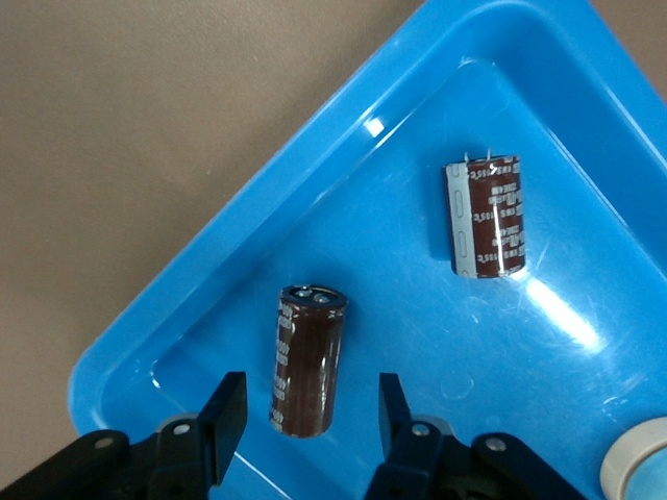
1. Nearer to camera: the spot at (375, 423), or the brown capacitor at (309, 359)?
The brown capacitor at (309, 359).
2. Give me the range from the camera to the spot at (222, 294). (in cm)
18.6 centimeters.
3. What's the spatial distance between the brown capacitor at (309, 359) and the spot at (509, 450) in cm?
8.6 centimeters.
4. Who's closer to the camera, the spot at (640, 290) or the spot at (221, 236)?
The spot at (221, 236).
